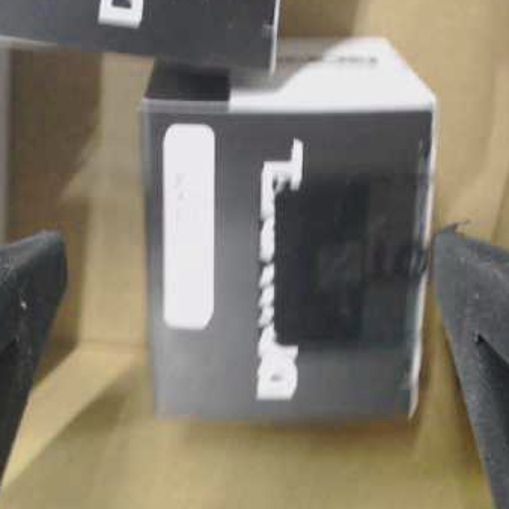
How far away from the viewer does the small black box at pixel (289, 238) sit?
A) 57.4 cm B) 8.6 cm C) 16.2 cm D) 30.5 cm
C
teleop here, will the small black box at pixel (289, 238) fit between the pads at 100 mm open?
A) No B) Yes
B
